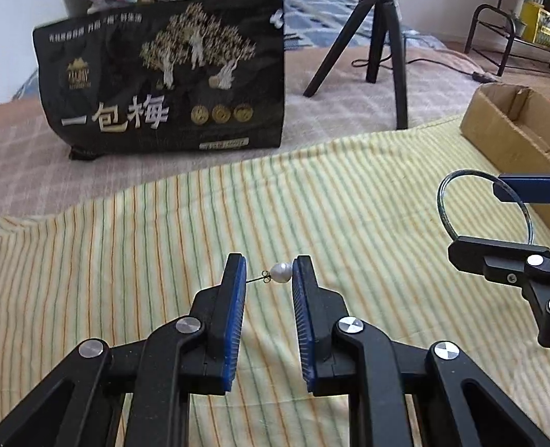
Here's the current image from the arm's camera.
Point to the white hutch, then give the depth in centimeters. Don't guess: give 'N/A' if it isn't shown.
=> N/A
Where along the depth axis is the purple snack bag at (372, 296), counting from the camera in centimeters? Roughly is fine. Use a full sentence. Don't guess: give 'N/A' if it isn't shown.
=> N/A
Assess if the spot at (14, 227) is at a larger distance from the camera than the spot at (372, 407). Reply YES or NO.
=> YES
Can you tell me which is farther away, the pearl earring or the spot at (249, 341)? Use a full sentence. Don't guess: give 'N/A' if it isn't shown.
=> For the pearl earring versus the spot at (249, 341), the deeper object is the spot at (249, 341).
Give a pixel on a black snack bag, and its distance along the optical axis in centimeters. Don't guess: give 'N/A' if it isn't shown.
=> (162, 101), 25 centimeters
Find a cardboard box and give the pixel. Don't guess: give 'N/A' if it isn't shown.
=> (517, 132)
